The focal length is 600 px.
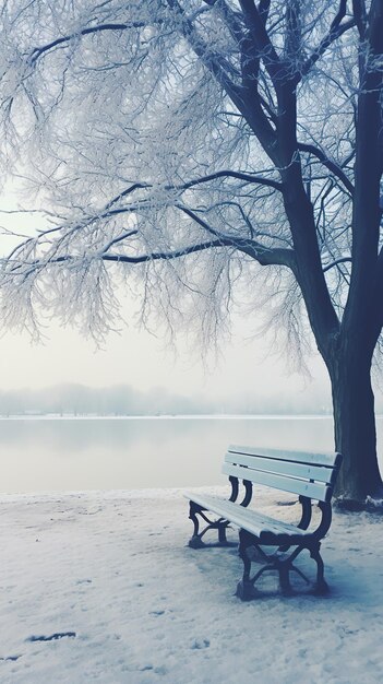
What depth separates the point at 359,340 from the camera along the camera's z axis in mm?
7289

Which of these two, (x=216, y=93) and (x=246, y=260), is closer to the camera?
(x=216, y=93)

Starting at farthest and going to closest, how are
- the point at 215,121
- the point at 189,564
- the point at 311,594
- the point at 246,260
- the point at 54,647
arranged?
the point at 246,260 > the point at 215,121 > the point at 189,564 > the point at 311,594 > the point at 54,647

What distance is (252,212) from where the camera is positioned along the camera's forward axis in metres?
10.0

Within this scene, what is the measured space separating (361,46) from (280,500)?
5.74 m

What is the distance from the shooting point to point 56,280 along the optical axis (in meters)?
7.95

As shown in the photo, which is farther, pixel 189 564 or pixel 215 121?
pixel 215 121

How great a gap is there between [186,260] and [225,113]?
2530 mm

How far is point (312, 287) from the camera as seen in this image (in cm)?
765

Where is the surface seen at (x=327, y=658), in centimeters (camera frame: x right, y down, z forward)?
(73, 168, 319)

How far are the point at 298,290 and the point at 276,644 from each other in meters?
8.47

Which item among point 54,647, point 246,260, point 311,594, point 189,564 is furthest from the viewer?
point 246,260

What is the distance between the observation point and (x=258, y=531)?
3.84 meters

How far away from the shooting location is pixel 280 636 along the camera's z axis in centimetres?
346

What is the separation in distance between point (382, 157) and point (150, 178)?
2.93 metres

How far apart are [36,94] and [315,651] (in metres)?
7.11

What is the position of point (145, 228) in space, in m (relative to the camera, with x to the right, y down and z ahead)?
(-0.55, -1.37, 7.25)

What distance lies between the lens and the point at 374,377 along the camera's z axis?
40.0 feet

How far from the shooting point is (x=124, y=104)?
7598 millimetres

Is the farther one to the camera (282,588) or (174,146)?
(174,146)

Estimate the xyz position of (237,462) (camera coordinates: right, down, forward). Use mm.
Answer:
(486, 1279, 6348)

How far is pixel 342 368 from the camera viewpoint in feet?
24.1

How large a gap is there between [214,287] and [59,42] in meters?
4.33
